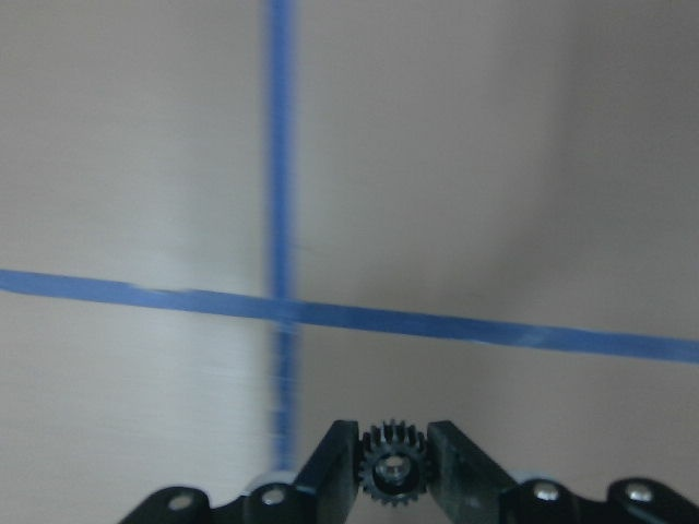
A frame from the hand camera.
- Where in the image can you see a gear?
- (393, 466)
